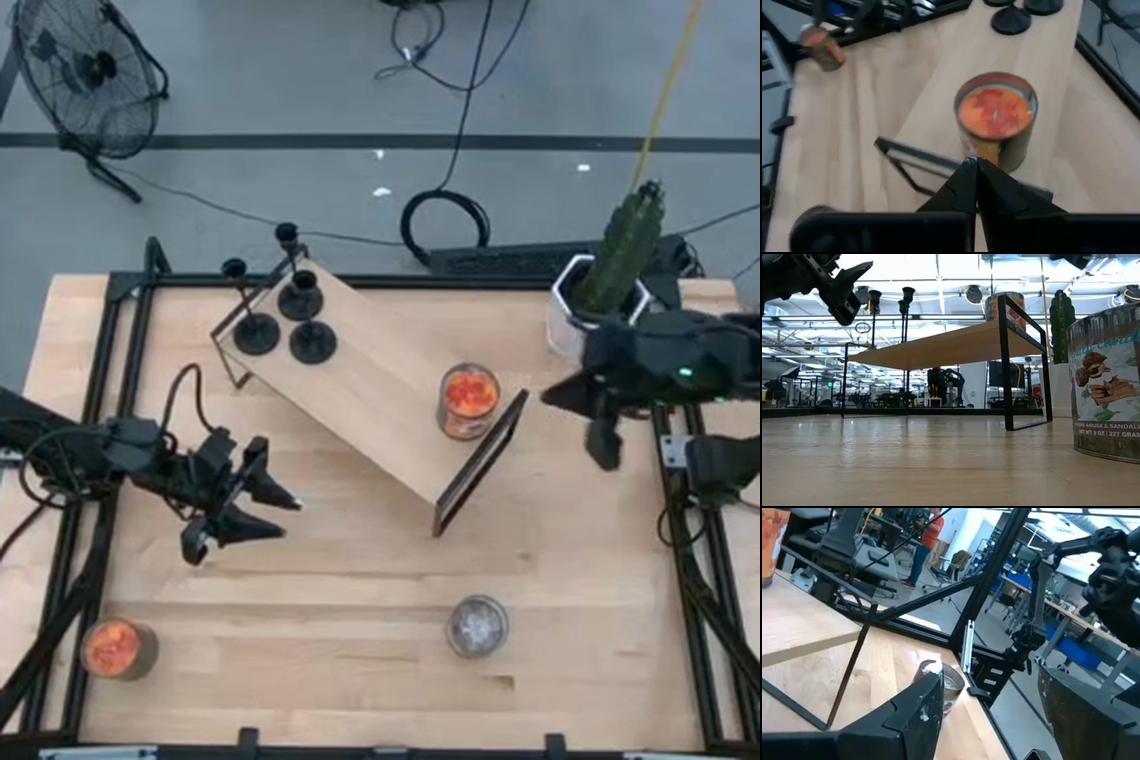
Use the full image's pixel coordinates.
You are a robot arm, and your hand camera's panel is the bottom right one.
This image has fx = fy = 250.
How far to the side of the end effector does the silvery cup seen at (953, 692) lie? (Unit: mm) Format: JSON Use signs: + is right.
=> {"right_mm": -30}
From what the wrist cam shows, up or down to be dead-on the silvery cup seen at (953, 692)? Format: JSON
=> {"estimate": "down"}
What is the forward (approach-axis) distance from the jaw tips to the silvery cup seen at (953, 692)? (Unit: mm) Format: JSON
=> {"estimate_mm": 221}
